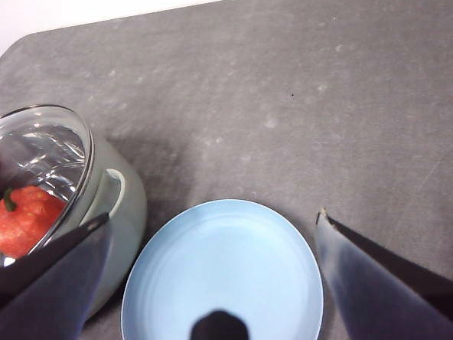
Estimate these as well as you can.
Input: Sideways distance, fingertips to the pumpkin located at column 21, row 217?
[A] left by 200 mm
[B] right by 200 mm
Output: [A] left by 200 mm
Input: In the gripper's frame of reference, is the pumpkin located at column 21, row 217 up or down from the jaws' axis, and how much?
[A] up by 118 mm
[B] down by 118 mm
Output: [B] down by 118 mm
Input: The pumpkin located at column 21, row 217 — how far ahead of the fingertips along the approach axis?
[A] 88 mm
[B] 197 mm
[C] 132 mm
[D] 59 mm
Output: [B] 197 mm
